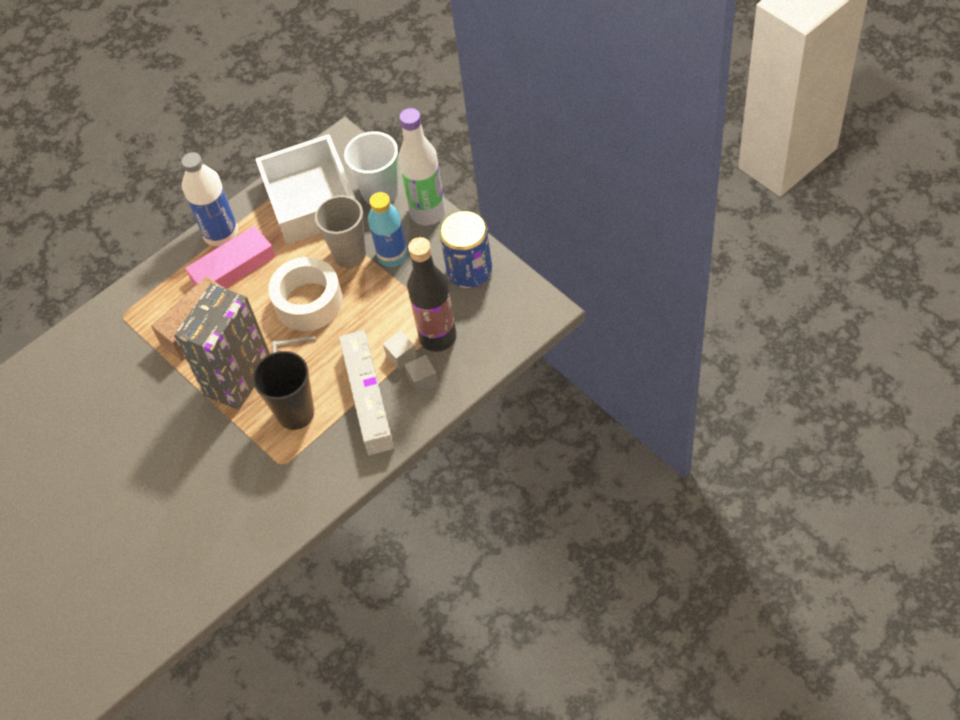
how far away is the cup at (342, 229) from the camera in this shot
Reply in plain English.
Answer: The distance between the lens and the cup at (342, 229) is 2.20m.
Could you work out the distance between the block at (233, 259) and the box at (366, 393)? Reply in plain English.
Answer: Measured in 3D, the distance from the block at (233, 259) to the box at (366, 393) is 0.36m.
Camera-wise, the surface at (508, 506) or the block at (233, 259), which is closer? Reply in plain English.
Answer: Of the surface at (508, 506) and the block at (233, 259), the lower depth value goes to the block at (233, 259).
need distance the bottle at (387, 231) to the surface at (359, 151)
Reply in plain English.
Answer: The direct distance between the bottle at (387, 231) and the surface at (359, 151) works out to 0.19m.
